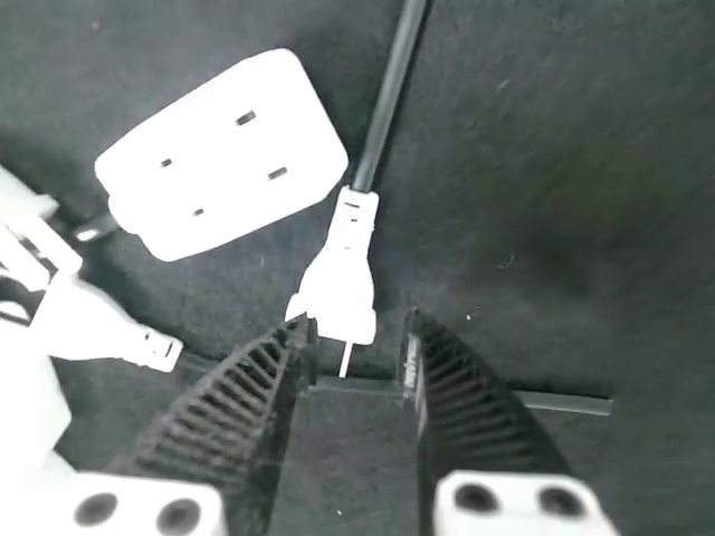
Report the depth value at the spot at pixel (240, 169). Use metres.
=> I'd estimate 0.111 m.
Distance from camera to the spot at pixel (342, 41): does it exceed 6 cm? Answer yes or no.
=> Yes
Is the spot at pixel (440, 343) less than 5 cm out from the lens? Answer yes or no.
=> No
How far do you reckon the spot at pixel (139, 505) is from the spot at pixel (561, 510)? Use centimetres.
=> Somewhere around 6.2 cm.
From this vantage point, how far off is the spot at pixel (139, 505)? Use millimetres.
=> It's 74 mm away.
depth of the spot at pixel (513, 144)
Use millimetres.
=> It's roughly 122 mm from the lens.
